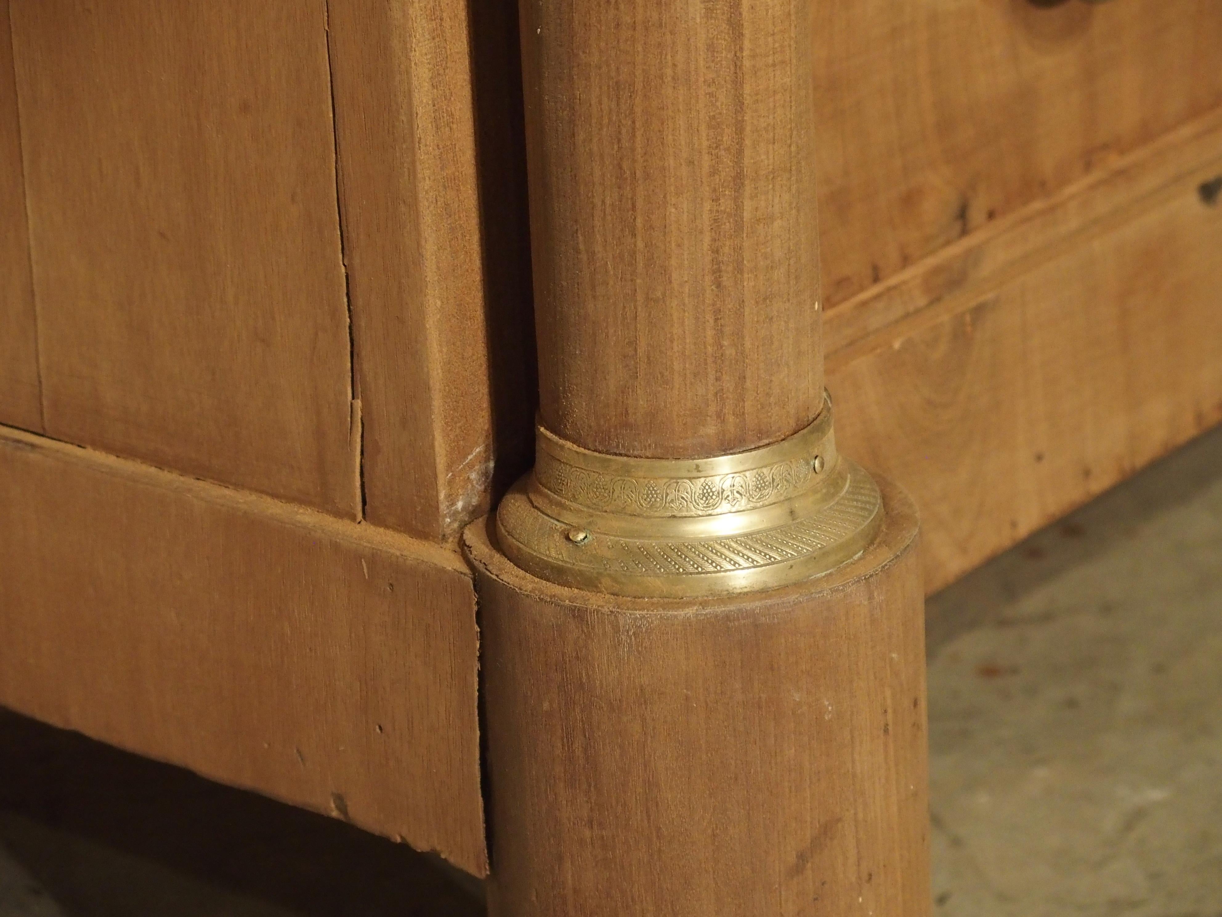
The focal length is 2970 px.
**The surface at 1050,201 vs the brass hardware, which is nearer the lens?**
The brass hardware

**Identify whichever of the surface at 363,120 and the surface at 80,628 lies farther from the camera.**
The surface at 80,628

**how far the brass hardware at 690,516 from the surface at 1050,201**
About 222 mm

**depth from camera for the surface at 460,340**
About 666 mm

**What is the Euclidean distance between the surface at 80,628 and the surface at 363,120?**
About 176 mm

